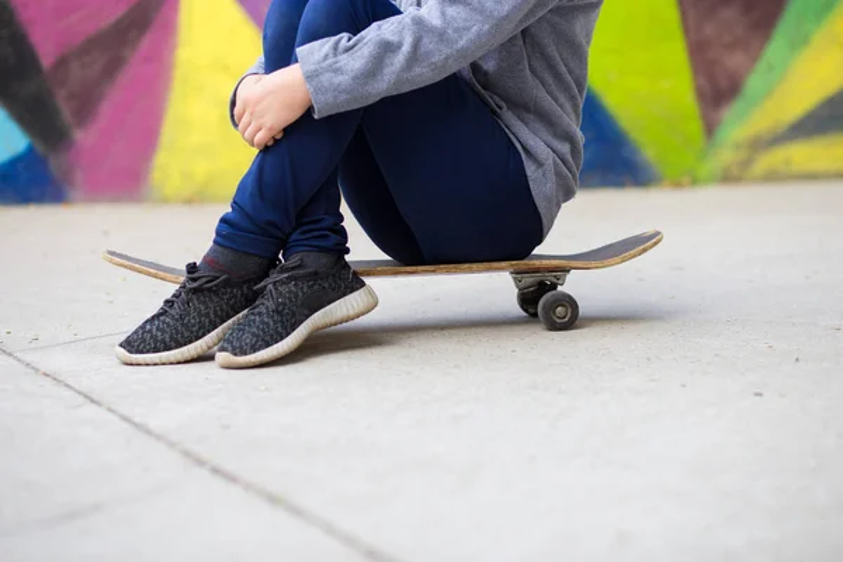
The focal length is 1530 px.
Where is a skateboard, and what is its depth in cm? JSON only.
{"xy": [524, 273], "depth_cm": 226.1}
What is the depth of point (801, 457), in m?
1.63
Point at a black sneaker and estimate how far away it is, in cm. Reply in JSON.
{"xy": [295, 309], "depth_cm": 202.8}
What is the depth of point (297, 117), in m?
1.99
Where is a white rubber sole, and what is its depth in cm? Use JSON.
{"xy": [306, 329], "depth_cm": 203.6}
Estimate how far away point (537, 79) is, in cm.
216.8
